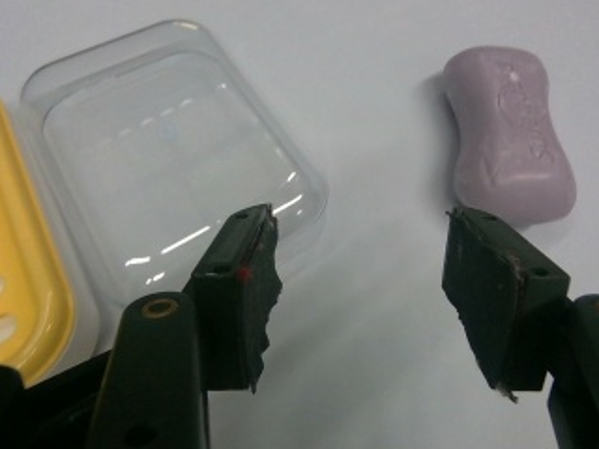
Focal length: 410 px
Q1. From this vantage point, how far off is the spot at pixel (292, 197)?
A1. Approx. 185 mm

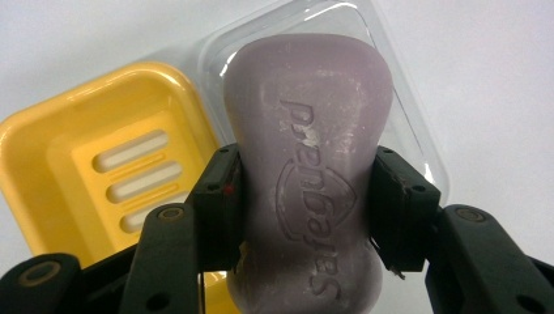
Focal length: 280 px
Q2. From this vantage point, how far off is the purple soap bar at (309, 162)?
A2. Approx. 79 mm

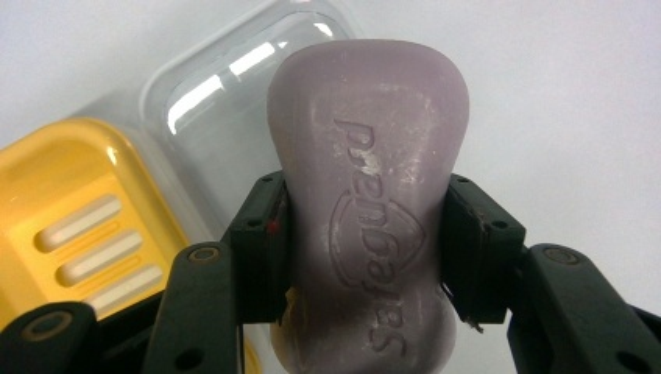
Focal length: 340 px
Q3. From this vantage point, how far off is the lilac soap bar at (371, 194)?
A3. Approx. 79 mm

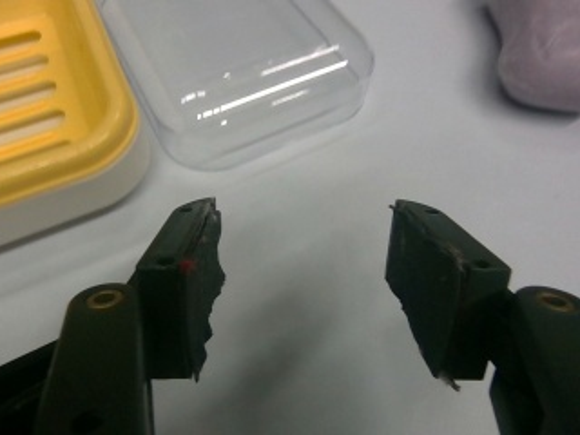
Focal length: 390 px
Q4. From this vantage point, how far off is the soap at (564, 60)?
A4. Approx. 159 mm

